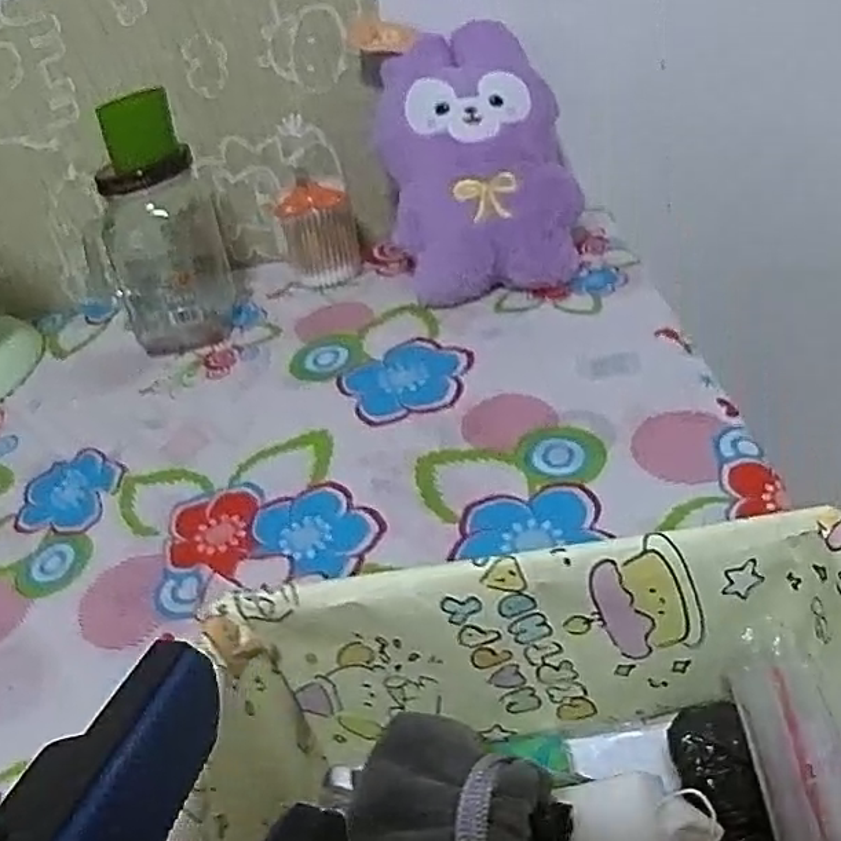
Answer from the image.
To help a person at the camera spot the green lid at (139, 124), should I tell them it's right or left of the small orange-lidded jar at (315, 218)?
Left
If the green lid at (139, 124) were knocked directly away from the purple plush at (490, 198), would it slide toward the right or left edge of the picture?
Left
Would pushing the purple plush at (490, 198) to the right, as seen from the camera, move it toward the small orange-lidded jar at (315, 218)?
No
